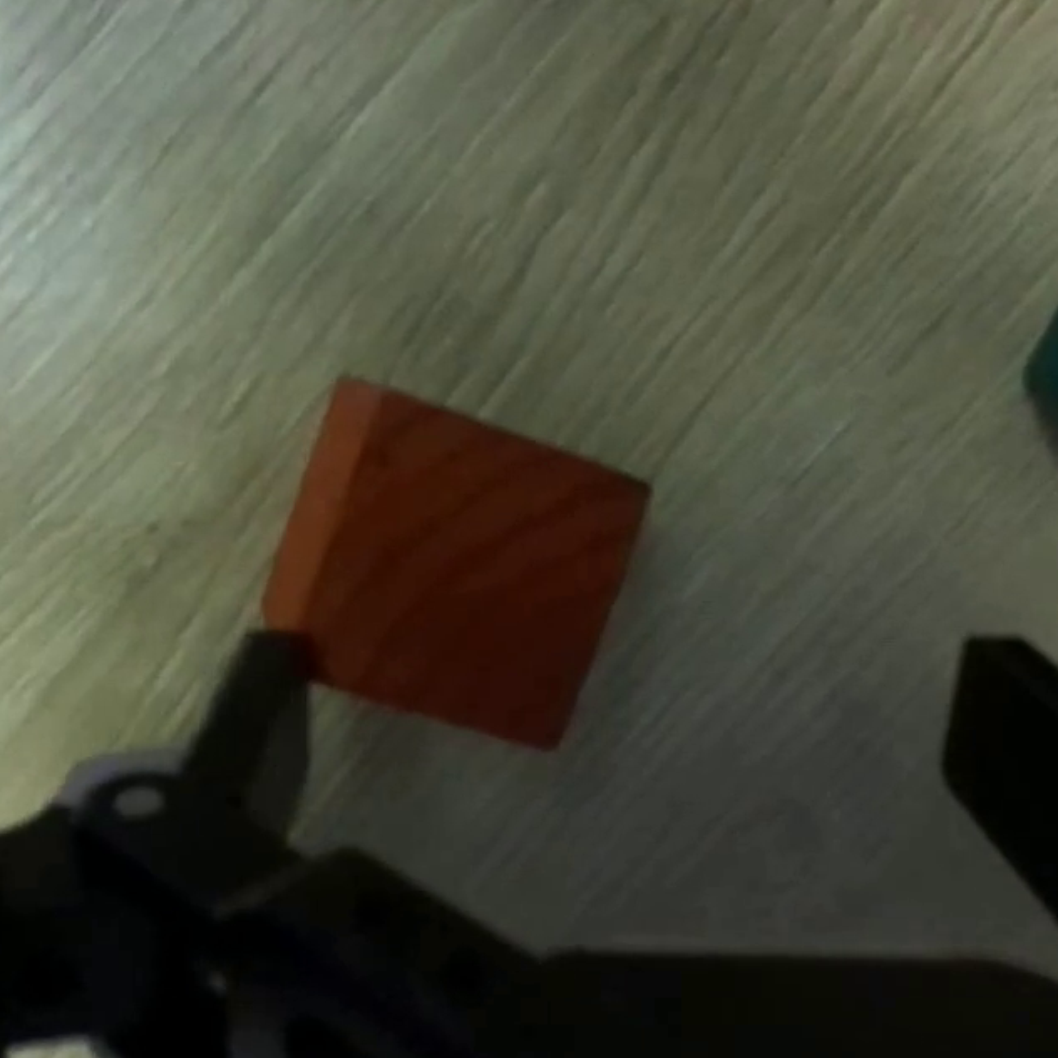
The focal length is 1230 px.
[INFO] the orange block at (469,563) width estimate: 4.5 cm
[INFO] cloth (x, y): not visible
